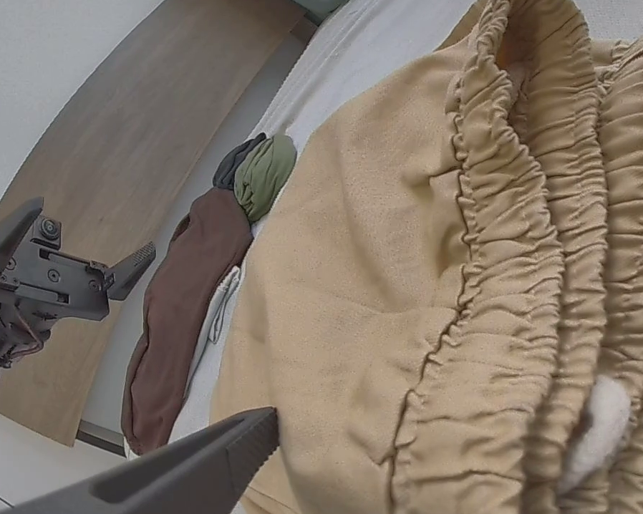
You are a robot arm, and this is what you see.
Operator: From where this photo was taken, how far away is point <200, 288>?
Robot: 45.2 cm
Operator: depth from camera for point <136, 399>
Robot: 50.3 cm
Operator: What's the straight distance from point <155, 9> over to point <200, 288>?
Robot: 105.2 cm
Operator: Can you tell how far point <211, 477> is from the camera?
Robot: 7.4 cm
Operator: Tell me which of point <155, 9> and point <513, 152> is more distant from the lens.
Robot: point <155, 9>
